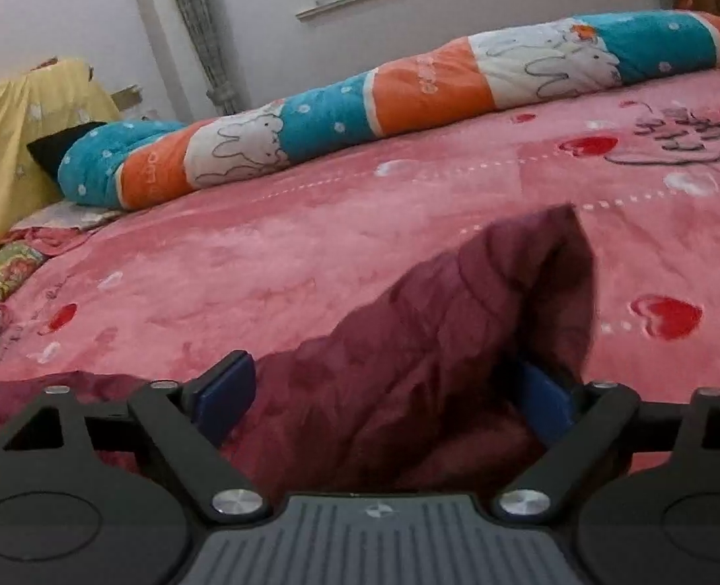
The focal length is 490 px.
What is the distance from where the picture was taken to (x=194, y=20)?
2037 millimetres

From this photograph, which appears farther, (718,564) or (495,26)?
(495,26)

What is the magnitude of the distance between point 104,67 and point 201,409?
7.308ft

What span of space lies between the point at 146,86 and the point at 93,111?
635mm

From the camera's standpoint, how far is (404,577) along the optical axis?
0.048 metres

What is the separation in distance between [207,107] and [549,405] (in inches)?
101.70

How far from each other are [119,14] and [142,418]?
244.8 centimetres

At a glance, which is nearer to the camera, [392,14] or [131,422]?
[131,422]

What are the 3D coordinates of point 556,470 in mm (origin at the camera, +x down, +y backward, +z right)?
(27, -65, 28)

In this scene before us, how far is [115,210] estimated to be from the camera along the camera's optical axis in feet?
3.309

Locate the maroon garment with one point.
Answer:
[464, 325]

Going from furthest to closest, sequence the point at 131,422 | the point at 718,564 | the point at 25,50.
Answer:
the point at 25,50, the point at 131,422, the point at 718,564

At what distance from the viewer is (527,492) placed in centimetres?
6.1

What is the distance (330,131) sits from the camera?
881 millimetres

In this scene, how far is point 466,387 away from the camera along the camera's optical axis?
0.125 meters

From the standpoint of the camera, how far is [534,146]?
55.6 centimetres

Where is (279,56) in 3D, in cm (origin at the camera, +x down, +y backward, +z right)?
(-115.5, -220.5, -41.8)

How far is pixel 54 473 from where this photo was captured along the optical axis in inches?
2.31
